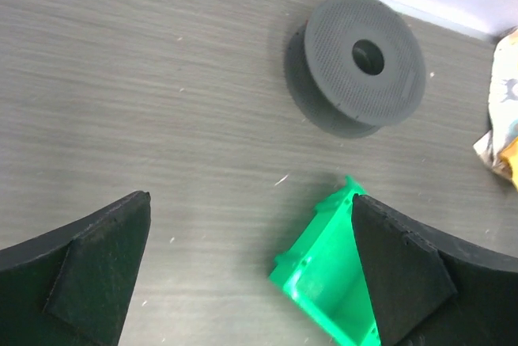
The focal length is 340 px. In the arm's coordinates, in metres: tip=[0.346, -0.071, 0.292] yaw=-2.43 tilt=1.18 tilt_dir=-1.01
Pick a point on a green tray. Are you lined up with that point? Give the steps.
Green tray: at (318, 274)
Where the gripper would land if lowered straight down: (173, 234)
Error right in the picture: about 0.189 m
Error up in the picture: about -0.049 m
Picture right, in the arm's axes = (cos(yaw), sin(yaw)) = (cos(-2.43), sin(-2.43)) = (-0.757, -0.653)
Picture up, in the arm's axes = (-sin(yaw), cos(yaw)) = (0.653, -0.757)
Move = error right * picture right + error up * picture up = 0.189 * (-0.757, -0.653) + (-0.049) * (0.653, -0.757) = (-0.175, -0.086) m
Goal = tip + move = (0.346, -0.071) + (-0.175, -0.086) = (0.171, -0.157) m
Distance to move = sqrt((-0.175)^2 + (-0.086)^2) = 0.195 m
Lined up (within 0.02 m)? 0.195 >= 0.02, so no
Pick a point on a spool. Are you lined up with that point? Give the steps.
Spool: at (355, 70)
Where the gripper would land if lowered straight down: (173, 234)
Error right in the picture: about 0.216 m
Error up in the picture: about 0.212 m
Picture right, in the arm's axes = (cos(yaw), sin(yaw)) = (cos(-2.43), sin(-2.43)) = (-0.757, -0.653)
Picture up, in the arm's axes = (-sin(yaw), cos(yaw)) = (0.653, -0.757)
Move = error right * picture right + error up * picture up = 0.216 * (-0.757, -0.653) + 0.212 * (0.653, -0.757) = (-0.025, -0.302) m
Goal = tip + move = (0.346, -0.071) + (-0.025, -0.302) = (0.321, -0.373) m
Distance to move = sqrt((-0.025)^2 + (-0.302)^2) = 0.303 m
Lined up (within 0.02 m)? 0.303 >= 0.02, so no
